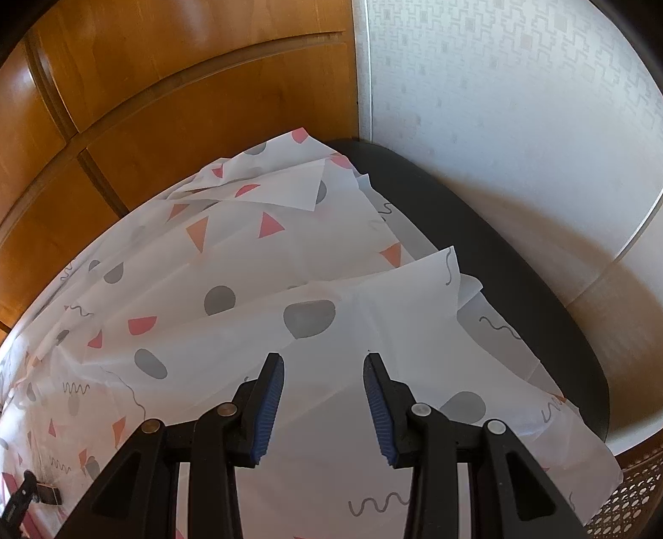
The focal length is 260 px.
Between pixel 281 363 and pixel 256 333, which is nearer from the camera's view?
pixel 281 363

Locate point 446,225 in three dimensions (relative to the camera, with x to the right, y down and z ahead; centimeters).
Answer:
(12.1, -4.8, 25.4)

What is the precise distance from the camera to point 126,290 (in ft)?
0.67

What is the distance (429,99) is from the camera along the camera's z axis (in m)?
0.26

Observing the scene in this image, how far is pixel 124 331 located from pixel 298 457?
0.662ft

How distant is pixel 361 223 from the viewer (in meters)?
0.25

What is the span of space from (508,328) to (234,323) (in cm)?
21.5

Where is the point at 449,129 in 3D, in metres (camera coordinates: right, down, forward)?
(0.141, -0.170, 0.258)

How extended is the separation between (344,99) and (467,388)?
405mm

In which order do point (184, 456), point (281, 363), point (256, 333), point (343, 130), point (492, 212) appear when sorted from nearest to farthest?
1. point (184, 456)
2. point (281, 363)
3. point (256, 333)
4. point (492, 212)
5. point (343, 130)

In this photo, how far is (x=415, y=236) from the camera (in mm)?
244

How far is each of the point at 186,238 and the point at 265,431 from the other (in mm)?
210

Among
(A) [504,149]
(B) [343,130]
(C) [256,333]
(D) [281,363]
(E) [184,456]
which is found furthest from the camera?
(B) [343,130]

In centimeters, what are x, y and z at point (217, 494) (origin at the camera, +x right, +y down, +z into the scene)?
(-2.5, 5.0, 3.8)

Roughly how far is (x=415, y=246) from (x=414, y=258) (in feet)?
0.05

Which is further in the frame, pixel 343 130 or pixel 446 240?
pixel 343 130

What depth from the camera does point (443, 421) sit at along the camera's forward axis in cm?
6.5

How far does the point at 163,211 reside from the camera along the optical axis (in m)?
0.28

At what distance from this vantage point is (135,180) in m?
0.25

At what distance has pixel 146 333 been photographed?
194 mm

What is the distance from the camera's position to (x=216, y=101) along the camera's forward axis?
25.0 centimetres

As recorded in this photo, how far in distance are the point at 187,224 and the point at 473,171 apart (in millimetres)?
317

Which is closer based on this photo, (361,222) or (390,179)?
(361,222)
